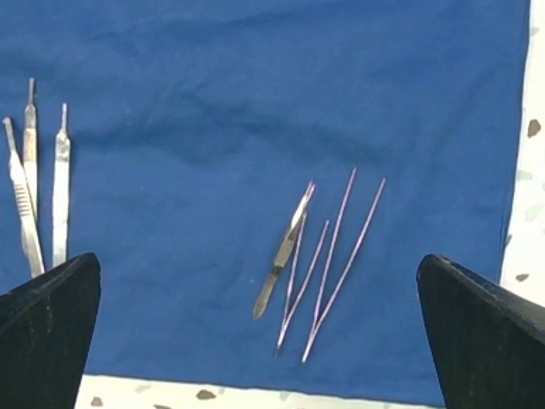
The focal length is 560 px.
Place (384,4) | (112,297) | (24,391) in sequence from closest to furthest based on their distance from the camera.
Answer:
(24,391) < (384,4) < (112,297)

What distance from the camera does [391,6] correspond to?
358 mm

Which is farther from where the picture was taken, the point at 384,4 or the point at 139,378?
the point at 139,378

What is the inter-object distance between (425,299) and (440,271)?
1.5 cm

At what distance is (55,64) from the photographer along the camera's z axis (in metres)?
0.360

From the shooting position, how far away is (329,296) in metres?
0.379

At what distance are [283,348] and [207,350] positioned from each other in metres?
0.053

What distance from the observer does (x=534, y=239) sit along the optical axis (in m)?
0.383

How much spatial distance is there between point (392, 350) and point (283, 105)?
7.09 inches

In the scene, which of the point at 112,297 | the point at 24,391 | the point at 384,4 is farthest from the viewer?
the point at 112,297

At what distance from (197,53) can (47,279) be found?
264mm

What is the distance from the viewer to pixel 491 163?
36.9 cm

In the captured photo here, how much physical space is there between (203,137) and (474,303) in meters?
0.277

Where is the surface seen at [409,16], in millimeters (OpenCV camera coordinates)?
(88, -121, 359)

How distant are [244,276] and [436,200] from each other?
138mm

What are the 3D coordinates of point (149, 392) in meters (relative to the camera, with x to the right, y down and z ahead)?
(-0.088, 0.134, 0.395)

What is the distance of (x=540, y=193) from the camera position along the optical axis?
0.379 meters

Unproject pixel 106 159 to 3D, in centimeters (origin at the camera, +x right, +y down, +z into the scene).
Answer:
(-11.0, -3.0, 36.9)

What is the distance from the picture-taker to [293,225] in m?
0.373

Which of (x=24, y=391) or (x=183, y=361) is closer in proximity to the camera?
(x=24, y=391)

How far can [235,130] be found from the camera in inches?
14.40

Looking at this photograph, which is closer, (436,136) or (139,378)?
(436,136)

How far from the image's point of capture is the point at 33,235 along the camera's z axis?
37.6 centimetres
